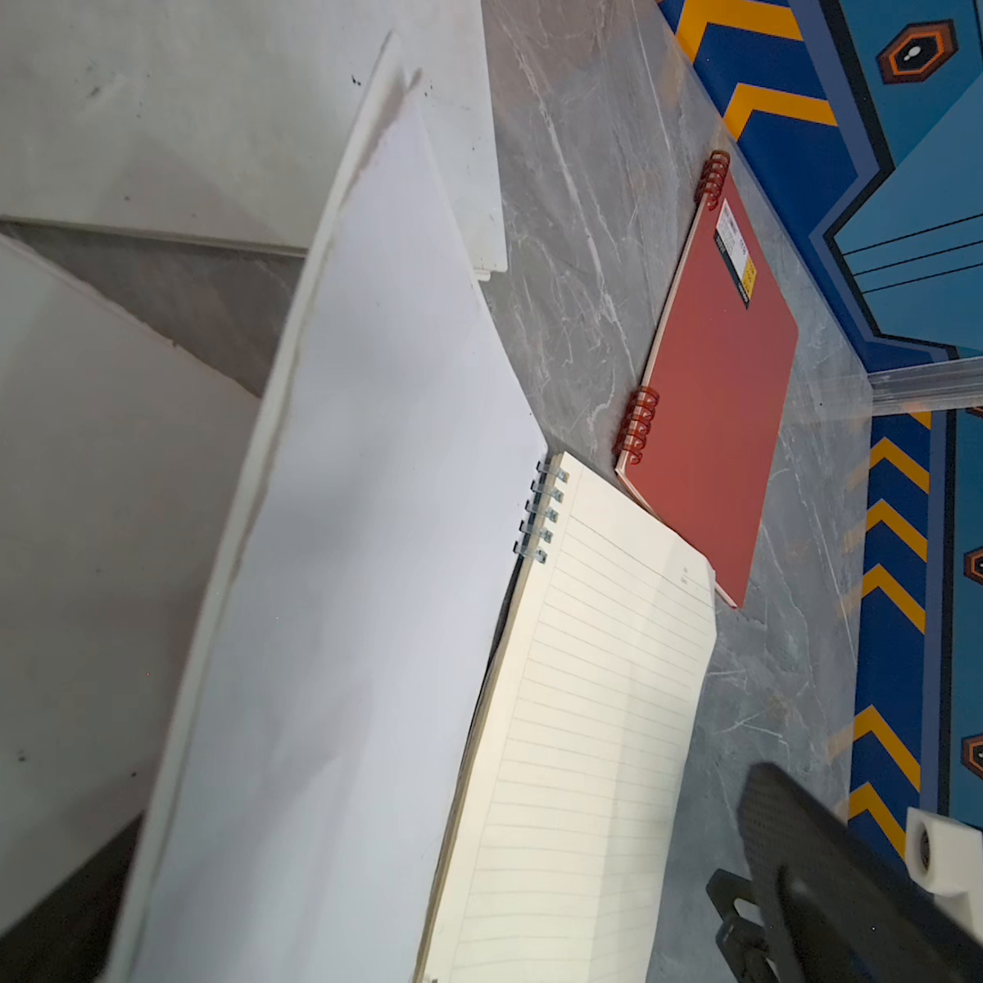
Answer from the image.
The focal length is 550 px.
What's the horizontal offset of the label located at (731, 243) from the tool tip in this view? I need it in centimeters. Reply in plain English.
Relative to the jaws, the side-to-side position of the label located at (731, 243) is 18.6 cm right.
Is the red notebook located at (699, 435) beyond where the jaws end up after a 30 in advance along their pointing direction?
no
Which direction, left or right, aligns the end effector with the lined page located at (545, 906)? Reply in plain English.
Horizontally, the lined page located at (545, 906) is offset from the gripper to the right.
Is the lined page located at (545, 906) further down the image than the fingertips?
Yes.
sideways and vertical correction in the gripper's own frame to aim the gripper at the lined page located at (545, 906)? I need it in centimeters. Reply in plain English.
In the end effector's frame, pointing the fingers straight at the lined page located at (545, 906) calls for a shift of 2.8 cm right and 20.0 cm down.
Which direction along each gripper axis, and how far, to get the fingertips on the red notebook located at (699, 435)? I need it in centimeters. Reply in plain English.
Measured from the fingertips in gripper coordinates, the red notebook located at (699, 435) lies 14.5 cm right, 5.5 cm down and 28.9 cm forward.
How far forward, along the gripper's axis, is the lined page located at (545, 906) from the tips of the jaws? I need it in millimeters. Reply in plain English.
The forward distance from the fingertips along the approach axis to the lined page located at (545, 906) is 87 mm.
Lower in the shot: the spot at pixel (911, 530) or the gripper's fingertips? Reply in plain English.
In the shot, the gripper's fingertips appear lower than the spot at pixel (911, 530).
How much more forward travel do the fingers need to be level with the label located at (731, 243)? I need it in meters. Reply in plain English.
The forward distance from the fingertips along the approach axis to the label located at (731, 243) is 0.389 m.
